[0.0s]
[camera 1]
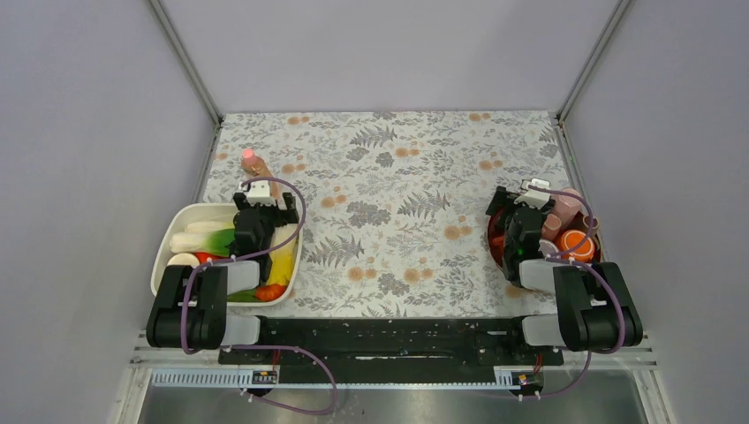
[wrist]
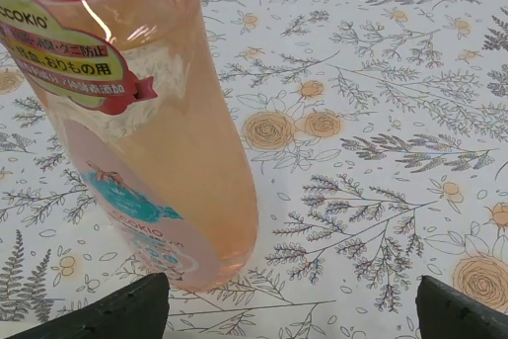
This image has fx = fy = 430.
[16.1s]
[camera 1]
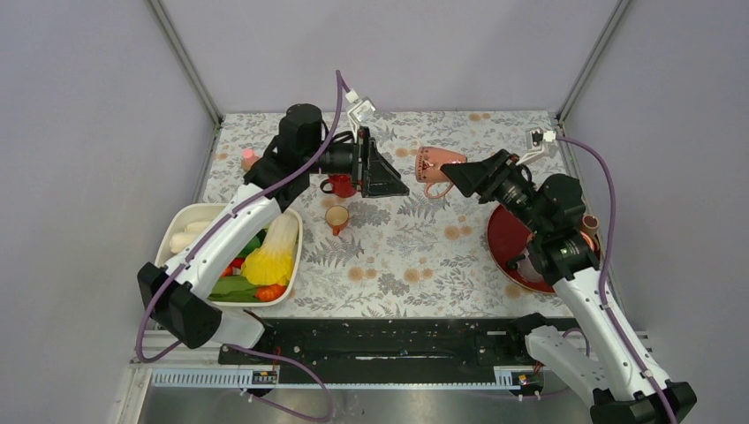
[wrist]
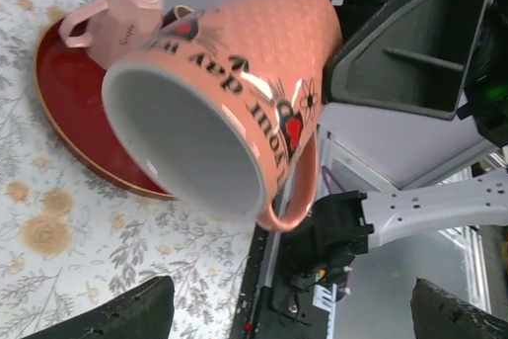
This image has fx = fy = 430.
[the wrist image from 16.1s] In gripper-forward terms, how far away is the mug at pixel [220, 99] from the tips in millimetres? about 26 mm
